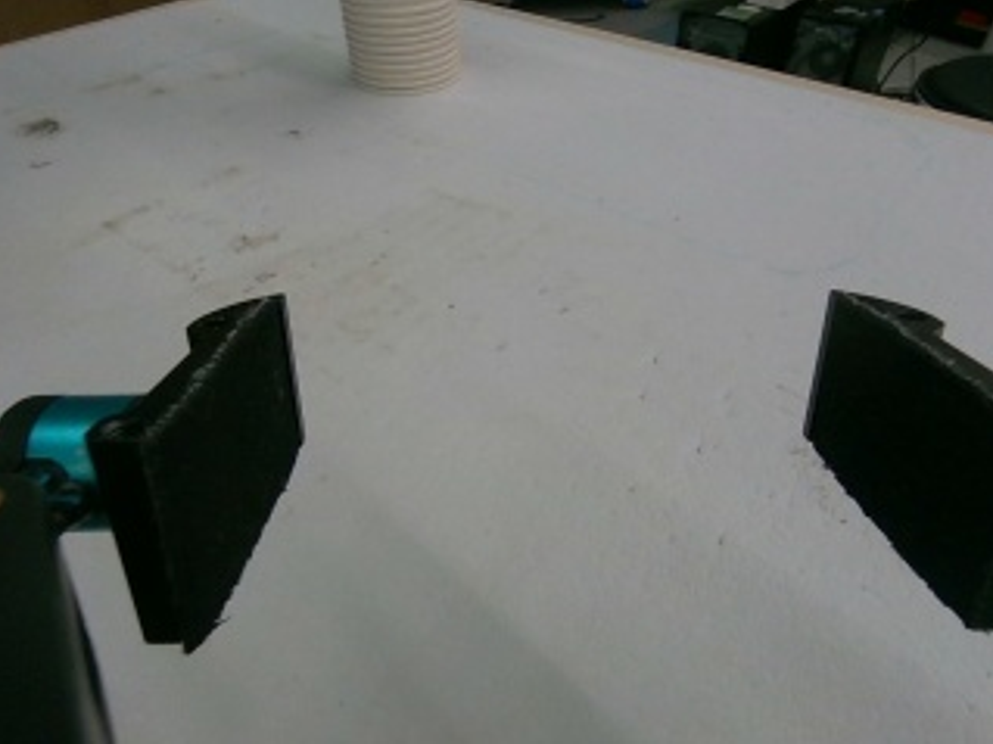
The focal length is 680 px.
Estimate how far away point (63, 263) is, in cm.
29.9
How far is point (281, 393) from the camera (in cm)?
10.4
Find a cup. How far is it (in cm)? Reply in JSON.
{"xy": [403, 29], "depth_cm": 40.3}
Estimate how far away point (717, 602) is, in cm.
17.6
